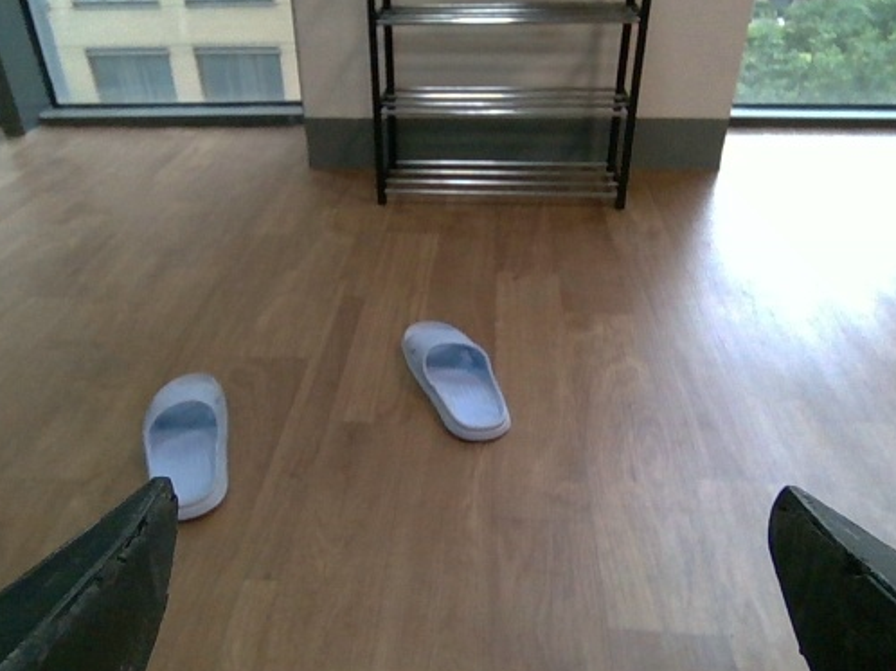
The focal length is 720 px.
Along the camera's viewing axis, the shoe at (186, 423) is 0.9 m out.
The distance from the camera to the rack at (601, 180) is 1.6 m.
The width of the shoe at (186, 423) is 0.1 m.
